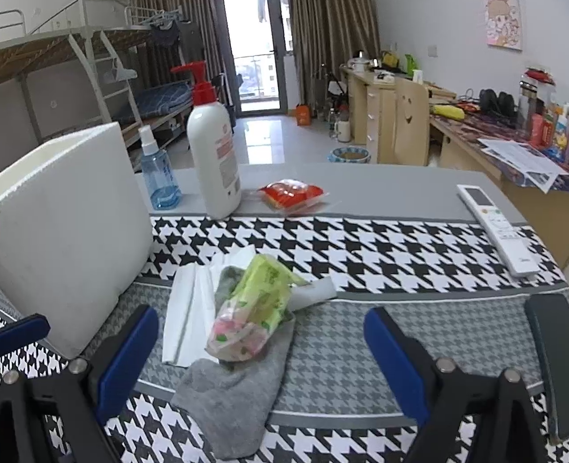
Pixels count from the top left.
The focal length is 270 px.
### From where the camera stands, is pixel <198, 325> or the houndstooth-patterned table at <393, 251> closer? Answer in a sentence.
From the camera's viewpoint, the closer of pixel <198, 325> and the houndstooth-patterned table at <393, 251> is pixel <198, 325>.

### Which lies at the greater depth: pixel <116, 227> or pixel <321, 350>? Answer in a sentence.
Looking at pixel <116, 227> and pixel <321, 350>, the one further back is pixel <116, 227>.

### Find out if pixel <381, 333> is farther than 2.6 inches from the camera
Yep

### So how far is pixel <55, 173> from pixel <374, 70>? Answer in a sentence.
From pixel <55, 173> to pixel <374, 70> it is 107.2 inches.

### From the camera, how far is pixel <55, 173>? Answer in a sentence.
The distance from the camera to pixel <55, 173> is 5.9 inches.

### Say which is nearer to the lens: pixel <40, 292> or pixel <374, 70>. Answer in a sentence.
In this photo, of pixel <40, 292> and pixel <374, 70>, the one closer to the camera is pixel <40, 292>.

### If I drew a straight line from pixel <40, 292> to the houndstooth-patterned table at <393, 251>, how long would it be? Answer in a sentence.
From pixel <40, 292> to the houndstooth-patterned table at <393, 251> it is 13.3 inches.

